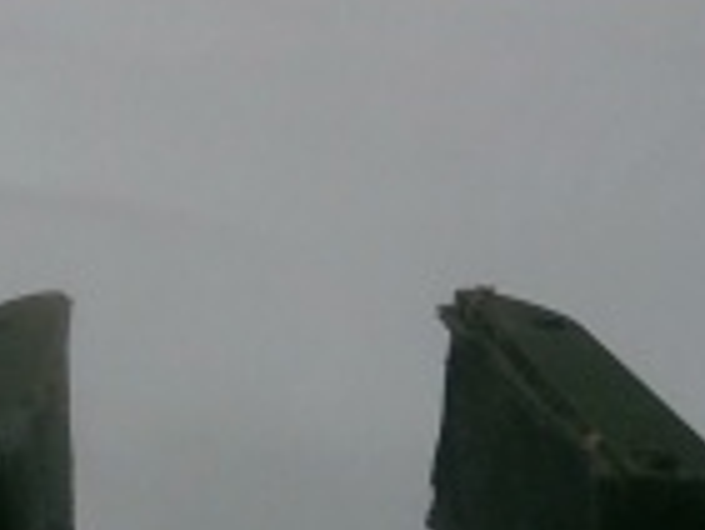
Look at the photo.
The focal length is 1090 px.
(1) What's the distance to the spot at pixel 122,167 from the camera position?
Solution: That's 26.3 cm.
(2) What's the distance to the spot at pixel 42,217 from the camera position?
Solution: That's 24.8 cm.
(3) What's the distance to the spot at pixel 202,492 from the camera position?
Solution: That's 19.5 cm.
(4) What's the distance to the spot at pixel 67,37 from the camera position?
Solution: That's 30.6 cm.
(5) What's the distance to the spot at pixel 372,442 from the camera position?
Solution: That's 20.7 cm.
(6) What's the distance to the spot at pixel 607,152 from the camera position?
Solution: That's 28.0 cm.
